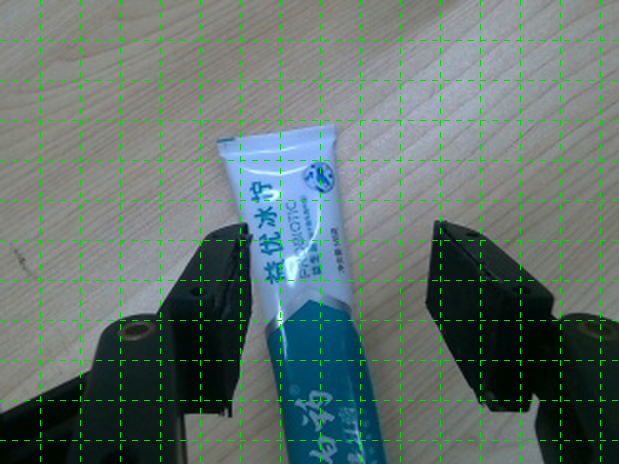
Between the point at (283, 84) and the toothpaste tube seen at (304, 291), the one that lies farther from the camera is the point at (283, 84).
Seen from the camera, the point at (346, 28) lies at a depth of 17.7 centimeters.
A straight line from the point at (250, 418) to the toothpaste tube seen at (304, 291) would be 6.0 centimeters long.
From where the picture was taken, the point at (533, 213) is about 16.7 centimeters away.
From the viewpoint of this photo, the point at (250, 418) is 16.5 centimeters away.
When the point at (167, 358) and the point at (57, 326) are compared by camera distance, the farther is the point at (57, 326).
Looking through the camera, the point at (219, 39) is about 17.9 centimeters away.
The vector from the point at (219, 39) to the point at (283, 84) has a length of 3.5 centimeters.
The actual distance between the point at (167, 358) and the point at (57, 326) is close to 14.0 centimeters.
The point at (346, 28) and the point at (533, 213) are 10.7 centimeters apart.
